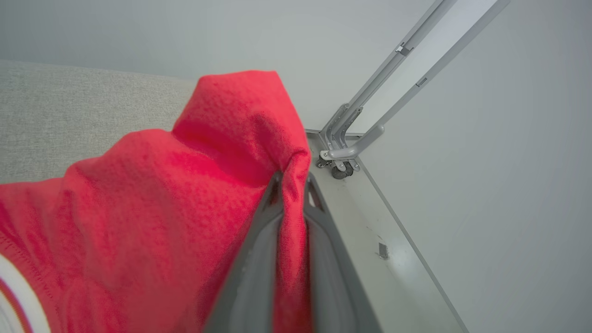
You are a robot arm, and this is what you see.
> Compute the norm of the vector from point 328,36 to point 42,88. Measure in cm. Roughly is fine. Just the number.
62
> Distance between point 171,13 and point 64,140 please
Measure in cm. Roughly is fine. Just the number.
40
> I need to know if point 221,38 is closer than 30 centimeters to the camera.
no
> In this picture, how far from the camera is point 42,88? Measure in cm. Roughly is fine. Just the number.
21
